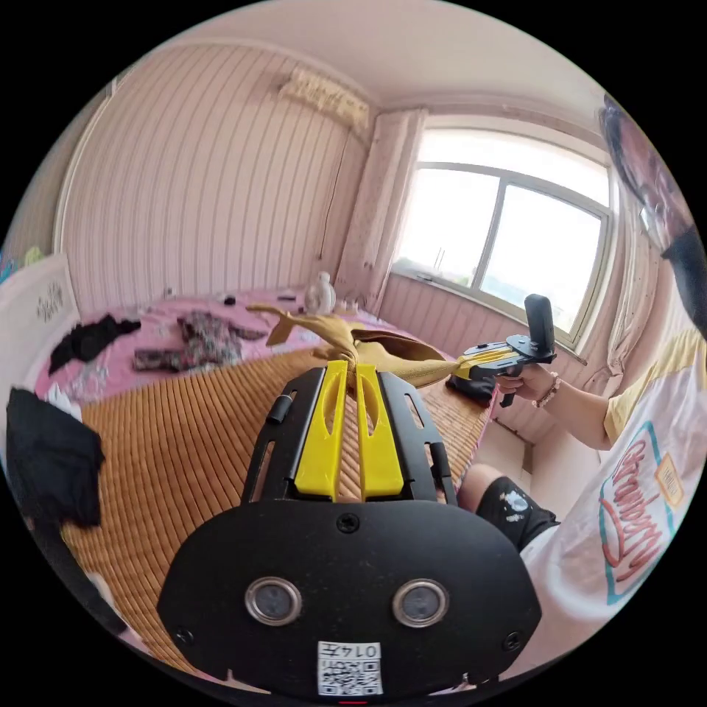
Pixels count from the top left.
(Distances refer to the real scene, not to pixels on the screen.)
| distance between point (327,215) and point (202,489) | 7.8 ft. |
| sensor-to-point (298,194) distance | 4.9 ft. |
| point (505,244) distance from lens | 4.7 ft. |
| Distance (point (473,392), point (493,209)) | 5.9 ft. |
